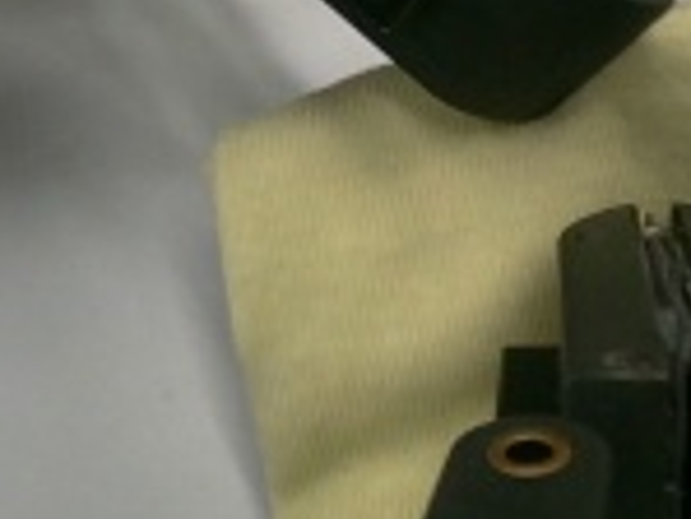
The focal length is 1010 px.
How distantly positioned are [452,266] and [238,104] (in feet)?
0.229

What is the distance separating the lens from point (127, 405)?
142 mm

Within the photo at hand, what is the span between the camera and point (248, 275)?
0.385 ft

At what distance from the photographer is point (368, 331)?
9.9 centimetres

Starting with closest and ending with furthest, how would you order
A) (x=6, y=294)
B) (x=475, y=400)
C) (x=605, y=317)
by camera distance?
(x=605, y=317) → (x=475, y=400) → (x=6, y=294)

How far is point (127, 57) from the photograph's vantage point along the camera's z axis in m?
0.177

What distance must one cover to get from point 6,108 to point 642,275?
0.415 ft

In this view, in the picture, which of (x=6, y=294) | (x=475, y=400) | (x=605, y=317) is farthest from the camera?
(x=6, y=294)

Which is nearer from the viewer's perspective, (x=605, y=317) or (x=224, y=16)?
(x=605, y=317)

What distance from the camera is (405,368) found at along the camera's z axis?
0.098 meters

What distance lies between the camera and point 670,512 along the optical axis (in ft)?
0.225

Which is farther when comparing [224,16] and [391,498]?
[224,16]

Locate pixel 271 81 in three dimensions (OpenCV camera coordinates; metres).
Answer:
(-0.011, -0.029, 0.166)

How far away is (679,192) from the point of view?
0.095 metres

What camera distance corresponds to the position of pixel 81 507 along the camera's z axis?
0.136m

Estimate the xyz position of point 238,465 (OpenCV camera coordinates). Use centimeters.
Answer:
(-1.2, 2.6, 13.3)

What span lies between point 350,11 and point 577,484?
0.054 m

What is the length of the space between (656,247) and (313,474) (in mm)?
43

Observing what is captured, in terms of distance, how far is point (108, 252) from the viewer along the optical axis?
0.513 feet

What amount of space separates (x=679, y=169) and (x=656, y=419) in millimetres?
35

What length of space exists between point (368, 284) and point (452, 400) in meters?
0.017

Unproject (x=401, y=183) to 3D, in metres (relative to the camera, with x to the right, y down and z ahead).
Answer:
(0.006, -0.008, 0.111)

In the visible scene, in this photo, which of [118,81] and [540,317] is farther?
[118,81]
